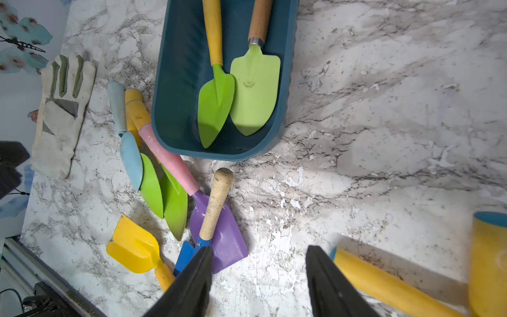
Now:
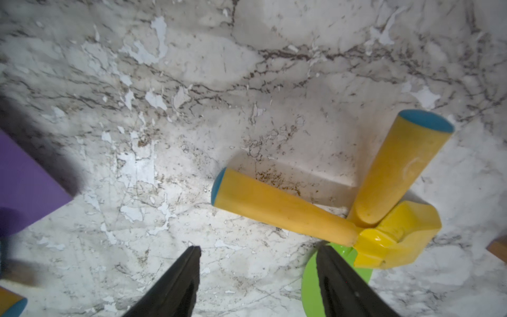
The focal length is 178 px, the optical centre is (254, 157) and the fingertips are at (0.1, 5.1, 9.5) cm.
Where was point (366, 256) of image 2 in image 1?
out of view
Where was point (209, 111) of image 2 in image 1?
[323, 209]
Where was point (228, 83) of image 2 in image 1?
[335, 194]
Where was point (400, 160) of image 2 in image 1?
[489, 252]
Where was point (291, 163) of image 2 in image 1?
[388, 250]
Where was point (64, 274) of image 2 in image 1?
[225, 313]
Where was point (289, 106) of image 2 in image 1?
[378, 207]
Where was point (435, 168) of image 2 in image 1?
out of view
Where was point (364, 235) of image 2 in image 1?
out of view
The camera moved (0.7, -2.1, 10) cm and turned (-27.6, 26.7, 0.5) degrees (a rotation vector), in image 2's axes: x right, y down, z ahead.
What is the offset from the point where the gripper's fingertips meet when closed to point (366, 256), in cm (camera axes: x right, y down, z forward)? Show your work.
Same point in image 1: out of view, so can't triangulate
Depth: about 13.4 cm
Right of the camera: about 8.5 cm
Down from the camera: about 7.0 cm
Offset = (right, down, depth) - fingertips = (8.5, 7.0, 13.4) - (0.1, 5.1, 9.5) = (8.4, 1.9, 3.9) cm
Between the fingers? no
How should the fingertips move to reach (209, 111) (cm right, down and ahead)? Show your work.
Same point in image 1: (323, 209)
Lens distortion: small
With the camera's turn undone = (323, 209) rotated by (27.6, -26.7, -0.5) degrees = (235, 119)
Parallax in x = 235 - 209 = 26 px
Pixels from centre = 235 - 254 = -19 px
Depth = (focal length * move right - pixels from centre * move ahead) / parallax = (178 * 0.7 - (-19) * 10) / 26 = (124.6 - (-190)) / 26 = 314.6 / 26 = 12.1 cm
Right of the camera: about -3.1 cm
Down from the camera: about -2.9 cm
Offset = (right, down, depth) - fingertips = (-3.1, -2.9, 12.1) - (0.1, 5.1, 9.5) = (-3.2, -8.0, 2.6) cm
Between the fingers? no
